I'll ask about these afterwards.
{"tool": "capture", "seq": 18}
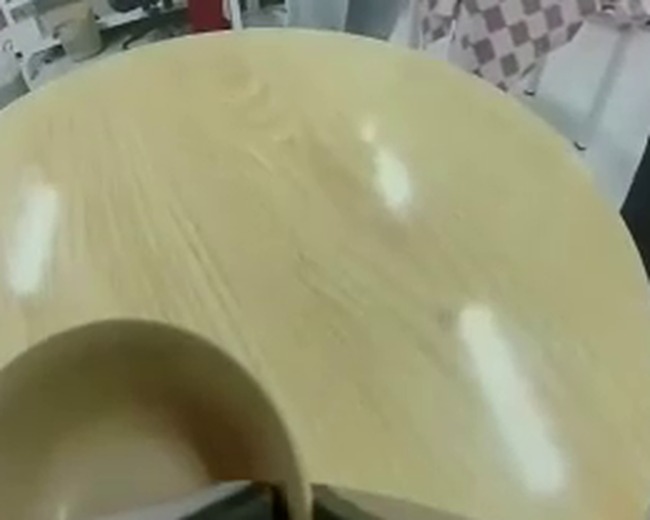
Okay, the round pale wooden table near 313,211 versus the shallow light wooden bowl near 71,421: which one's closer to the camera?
the shallow light wooden bowl

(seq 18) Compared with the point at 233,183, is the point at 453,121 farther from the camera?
yep

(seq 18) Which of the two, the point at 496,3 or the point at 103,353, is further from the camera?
the point at 496,3

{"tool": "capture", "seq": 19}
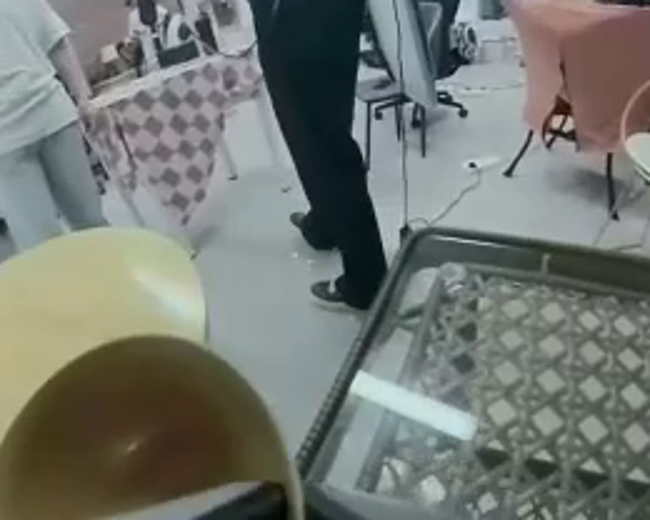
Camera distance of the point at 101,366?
about 122 millimetres

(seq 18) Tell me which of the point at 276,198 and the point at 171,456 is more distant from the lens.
the point at 276,198

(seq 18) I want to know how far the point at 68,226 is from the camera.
about 218 millimetres

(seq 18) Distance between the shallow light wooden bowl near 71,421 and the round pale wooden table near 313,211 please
about 163 millimetres

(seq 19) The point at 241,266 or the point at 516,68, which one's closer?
the point at 241,266

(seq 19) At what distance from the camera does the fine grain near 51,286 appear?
about 430 millimetres

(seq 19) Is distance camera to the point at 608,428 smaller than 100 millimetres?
nope

